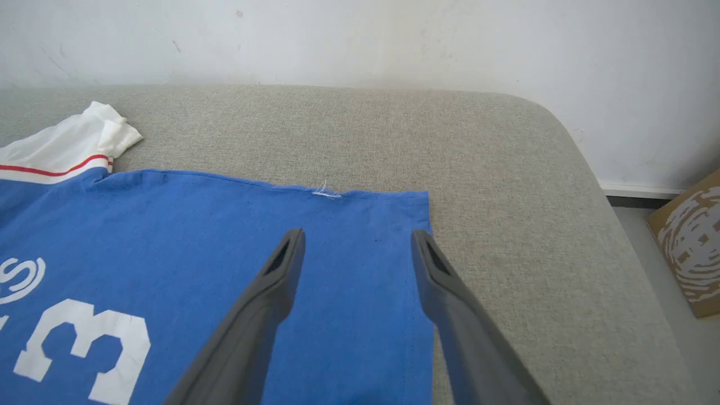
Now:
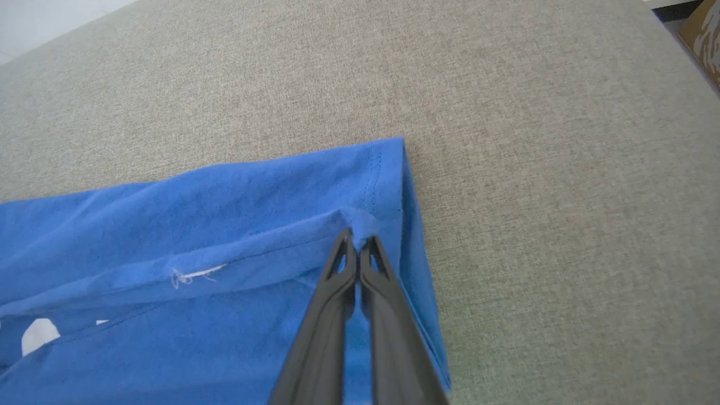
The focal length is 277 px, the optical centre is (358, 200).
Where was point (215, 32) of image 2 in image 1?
[279, 161]
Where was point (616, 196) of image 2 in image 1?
out of view
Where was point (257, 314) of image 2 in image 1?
out of view
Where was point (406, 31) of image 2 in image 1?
[440, 220]
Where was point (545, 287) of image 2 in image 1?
out of view
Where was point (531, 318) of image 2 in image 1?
out of view
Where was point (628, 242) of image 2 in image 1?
out of view
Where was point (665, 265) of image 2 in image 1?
out of view
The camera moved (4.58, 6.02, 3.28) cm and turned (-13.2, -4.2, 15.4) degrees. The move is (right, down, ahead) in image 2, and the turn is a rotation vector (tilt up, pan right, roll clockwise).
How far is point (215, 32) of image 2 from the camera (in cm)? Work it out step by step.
Same point in image 1: (279, 161)
Lens distortion: small
Corrected for the turn = (279, 161) rotated by (13.2, 4.2, -15.4) degrees = (281, 116)
Parallax in y = 116 - 32 = 84 px
Pixels from centre = 116 - 200 = -84 px
Depth = (focal length * move down - pixels from centre * move ahead) / parallax = (277 * 6.02 - (-84) * 3.28) / 84 = (1667.54 - (-275.52)) / 84 = 1943.06 / 84 = 23.1 cm
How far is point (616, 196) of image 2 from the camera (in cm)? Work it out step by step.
Same point in image 1: out of view, so can't triangulate
Depth ~ 13.6 cm
